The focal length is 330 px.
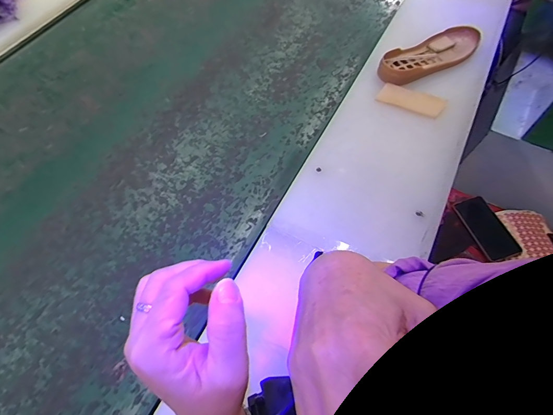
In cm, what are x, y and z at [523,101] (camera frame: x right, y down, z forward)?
(59.5, -25.6, 79.1)

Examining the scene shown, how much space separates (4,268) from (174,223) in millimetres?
294

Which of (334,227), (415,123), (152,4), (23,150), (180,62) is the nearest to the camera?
(334,227)

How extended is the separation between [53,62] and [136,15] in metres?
0.26

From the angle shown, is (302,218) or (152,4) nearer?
(302,218)

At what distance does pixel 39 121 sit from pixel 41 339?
498 mm

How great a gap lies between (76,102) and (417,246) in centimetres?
79.0

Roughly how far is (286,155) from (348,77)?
27.5 cm

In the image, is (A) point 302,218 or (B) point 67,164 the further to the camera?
(B) point 67,164

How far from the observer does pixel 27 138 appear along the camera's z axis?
72.2 centimetres

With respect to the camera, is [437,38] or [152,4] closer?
[437,38]

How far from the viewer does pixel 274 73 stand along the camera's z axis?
0.81 m

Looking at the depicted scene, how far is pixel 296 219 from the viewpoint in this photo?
542 millimetres

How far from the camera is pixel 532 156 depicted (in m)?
0.75

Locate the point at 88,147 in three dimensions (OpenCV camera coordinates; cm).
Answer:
(-39.4, -12.5, 68.8)

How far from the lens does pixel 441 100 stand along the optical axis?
65.2cm

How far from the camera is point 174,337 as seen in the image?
194mm

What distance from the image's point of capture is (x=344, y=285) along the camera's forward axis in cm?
20.1

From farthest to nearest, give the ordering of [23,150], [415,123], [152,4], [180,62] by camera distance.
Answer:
[152,4], [180,62], [23,150], [415,123]

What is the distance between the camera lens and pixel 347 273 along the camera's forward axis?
0.694 ft

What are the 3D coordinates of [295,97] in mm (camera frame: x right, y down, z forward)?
(44, -253, 755)

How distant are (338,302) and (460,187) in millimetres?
869

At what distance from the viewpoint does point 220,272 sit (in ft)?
0.73
